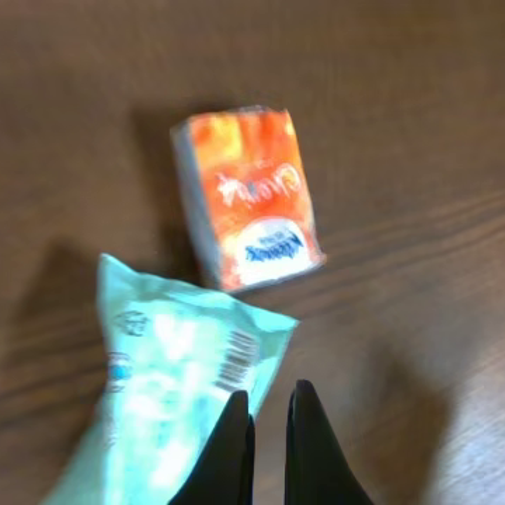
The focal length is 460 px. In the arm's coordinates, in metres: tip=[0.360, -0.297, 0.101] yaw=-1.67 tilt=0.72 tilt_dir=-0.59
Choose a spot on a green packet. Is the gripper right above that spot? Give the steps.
Green packet: pixel (195, 344)
Going straight down, the gripper lands at: (256, 414)
Error right in the picture ≈ 0.007 m, ignoring height (the point only appears left of the landing spot because of the viewpoint)
Error up in the picture ≈ 0.012 m
Picture right, in the arm's axes = (cos(yaw), sin(yaw)) = (cos(-1.67), sin(-1.67)) = (-0.099, -0.995)
Picture up, in the arm's axes = (-sin(yaw), cos(yaw)) = (0.995, -0.099)
Move = error right * picture right + error up * picture up = 0.007 * (-0.099, -0.995) + 0.012 * (0.995, -0.099) = (0.011, -0.008) m
New position = tip + move = (0.360, -0.297) + (0.011, -0.008) = (0.371, -0.305) m
Distance to move = sqrt(0.011^2 + (-0.008)^2) = 0.014 m
Lined up (within 0.02 m)? 0.014 < 0.02, so yes
